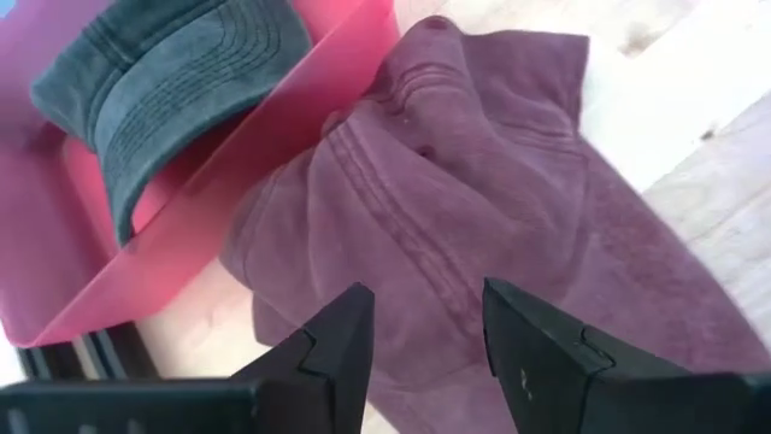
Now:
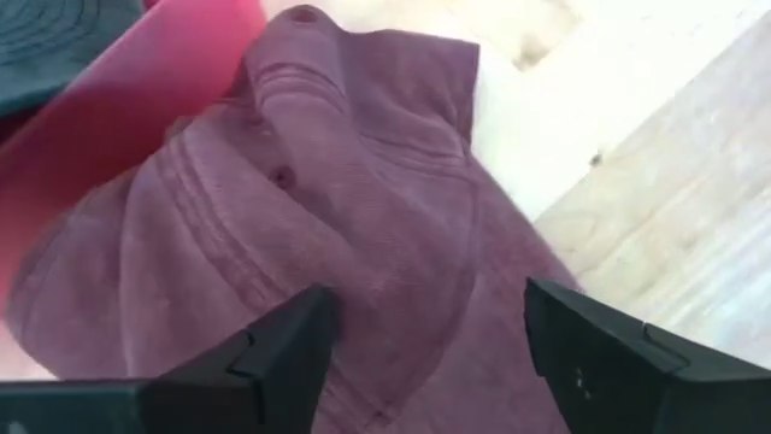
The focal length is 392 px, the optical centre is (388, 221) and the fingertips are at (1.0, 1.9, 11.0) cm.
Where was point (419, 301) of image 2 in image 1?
[545, 248]
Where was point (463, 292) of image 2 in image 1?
[580, 245]
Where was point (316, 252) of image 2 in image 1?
[460, 206]
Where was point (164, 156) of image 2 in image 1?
[335, 138]
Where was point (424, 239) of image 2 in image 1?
[547, 199]
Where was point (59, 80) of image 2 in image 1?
[267, 87]
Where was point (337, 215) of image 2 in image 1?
[476, 178]
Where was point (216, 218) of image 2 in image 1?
[379, 182]
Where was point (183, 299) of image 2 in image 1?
[354, 246]
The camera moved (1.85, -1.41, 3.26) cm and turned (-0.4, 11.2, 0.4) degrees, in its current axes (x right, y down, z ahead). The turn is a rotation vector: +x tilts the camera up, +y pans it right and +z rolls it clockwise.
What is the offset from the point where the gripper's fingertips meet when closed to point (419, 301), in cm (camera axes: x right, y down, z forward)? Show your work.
Same point in image 1: (545, 248)
Lens distortion: small
With the camera's turn undone = (545, 248) rotated by (0.4, -11.2, -0.4) degrees = (462, 243)
Parallax in y = 243 - 301 = -58 px
Pixels from centre = 243 - 221 = 22 px
Depth = (focal length * move down - pixels from centre * move ahead) / parallax = (392 * (-1.41) - 22 * 3.26) / (-58) = (-552.72 - 71.72) / (-58) = -624.44 / (-58) = 10.8 cm
Right of the camera = (x - centre x) * depth / focal length = (419 - 388) * 10.8 / 392 = 0.9 cm
Down from the camera = (y - centre y) * depth / focal length = (301 - 221) * 10.8 / 392 = 2.2 cm
Offset = (right, down, depth) - fingertips = (0.9, 2.2, 10.8) - (1.0, 1.9, 11.0) = (-0.1, 0.3, -0.2) cm
Would closing now pinch that exact spot? yes
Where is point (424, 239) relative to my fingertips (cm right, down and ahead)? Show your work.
Same point in image 1: (547, 199)
Lens distortion: small
With the camera's turn undone = (547, 199) rotated by (0.4, -11.2, -0.4) degrees = (463, 197)
Parallax in y = 197 - 239 = -42 px
Pixels from centre = 197 - 221 = -24 px
Depth = (focal length * move down - pixels from centre * move ahead) / parallax = (392 * (-1.41) - (-24) * 3.26) / (-42) = (-552.72 - (-78.24)) / (-42) = -474.48 / (-42) = 11.3 cm
Right of the camera = (x - centre x) * depth / focal length = (424 - 388) * 11.3 / 392 = 1.0 cm
Down from the camera = (y - centre y) * depth / focal length = (239 - 221) * 11.3 / 392 = 0.5 cm
Offset = (right, down, depth) - fingertips = (1.0, 0.5, 11.3) - (1.0, 1.9, 11.0) = (0.0, -1.4, 0.3) cm
Would closing now pinch that exact spot? maybe
